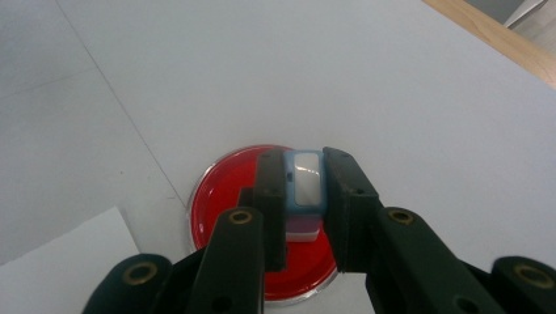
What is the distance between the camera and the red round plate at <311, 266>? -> 127mm
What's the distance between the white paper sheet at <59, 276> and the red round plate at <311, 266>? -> 110mm
